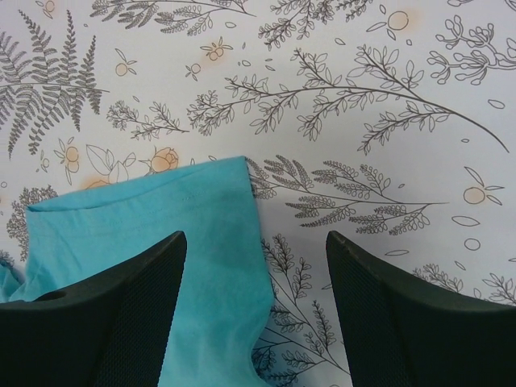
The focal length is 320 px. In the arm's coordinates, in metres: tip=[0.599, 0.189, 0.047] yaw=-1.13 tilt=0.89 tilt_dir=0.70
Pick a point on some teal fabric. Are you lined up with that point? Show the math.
Teal fabric: pixel (85, 231)
Spot straight below the gripper: (270, 230)
Error right in the image: about -0.129 m
Error up in the image: about -0.007 m
Image right, in the arm's axes = (cos(yaw), sin(yaw)) = (cos(-1.13), sin(-1.13)) = (0.427, -0.904)
Image up, in the arm's axes = (-sin(yaw), cos(yaw)) = (0.904, 0.427)
Move = error right * image right + error up * image up = -0.129 * (0.427, -0.904) + (-0.007) * (0.904, 0.427) = (-0.061, 0.114) m
New position = tip + move = (0.599, 0.189) + (-0.061, 0.114) = (0.538, 0.303) m
Distance to move = sqrt((-0.061)^2 + 0.114^2) = 0.129 m
Lined up (within 0.02 m)? 0.129 >= 0.02, so no
